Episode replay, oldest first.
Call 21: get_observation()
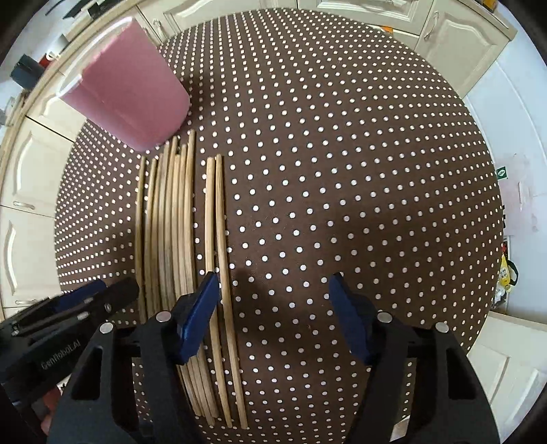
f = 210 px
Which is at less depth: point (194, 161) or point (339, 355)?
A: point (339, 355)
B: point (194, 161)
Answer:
A: point (339, 355)
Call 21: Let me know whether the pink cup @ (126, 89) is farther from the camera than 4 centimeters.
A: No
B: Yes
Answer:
B: Yes
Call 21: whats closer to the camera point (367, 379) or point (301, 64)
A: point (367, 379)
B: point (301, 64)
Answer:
A: point (367, 379)
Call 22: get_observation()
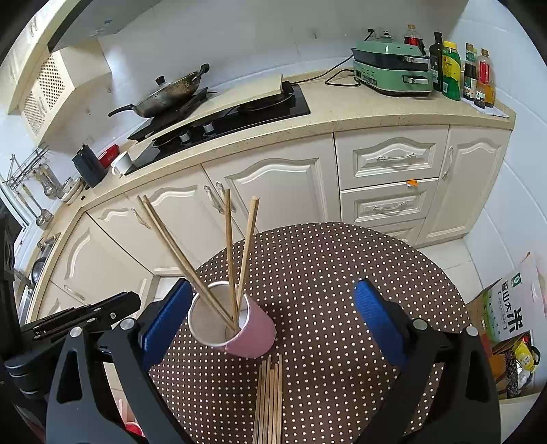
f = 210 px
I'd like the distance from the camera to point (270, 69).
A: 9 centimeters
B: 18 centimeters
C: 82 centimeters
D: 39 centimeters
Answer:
C: 82 centimeters
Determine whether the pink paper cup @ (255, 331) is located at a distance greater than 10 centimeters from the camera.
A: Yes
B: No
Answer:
A: Yes
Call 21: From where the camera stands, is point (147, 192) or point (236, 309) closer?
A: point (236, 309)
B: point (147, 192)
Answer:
A: point (236, 309)
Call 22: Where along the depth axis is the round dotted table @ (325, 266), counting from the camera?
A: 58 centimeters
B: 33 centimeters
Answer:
B: 33 centimeters
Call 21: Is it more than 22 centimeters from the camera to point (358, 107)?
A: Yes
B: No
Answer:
B: No
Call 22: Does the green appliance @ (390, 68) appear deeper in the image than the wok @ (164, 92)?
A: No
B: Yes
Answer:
A: No
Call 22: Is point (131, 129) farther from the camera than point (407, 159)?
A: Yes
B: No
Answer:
A: Yes
